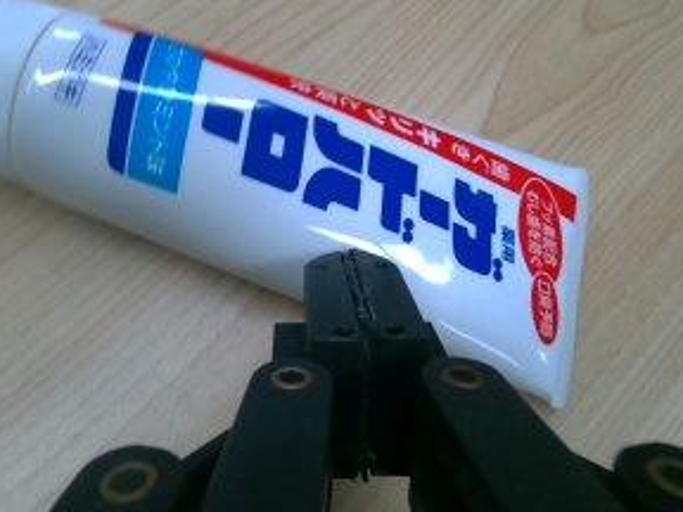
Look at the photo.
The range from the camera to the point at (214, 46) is 14.6 cm.
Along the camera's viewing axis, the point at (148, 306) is 11.8 cm out.
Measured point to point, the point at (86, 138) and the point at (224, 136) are 2.8 cm apart.
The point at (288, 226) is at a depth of 10.8 cm.
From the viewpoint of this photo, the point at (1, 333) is 11.0 cm away.
